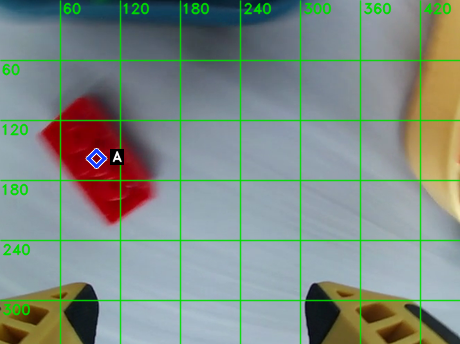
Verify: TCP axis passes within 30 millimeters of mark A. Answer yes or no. No
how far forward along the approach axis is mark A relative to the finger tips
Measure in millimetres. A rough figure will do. Approximately 70 millimeters
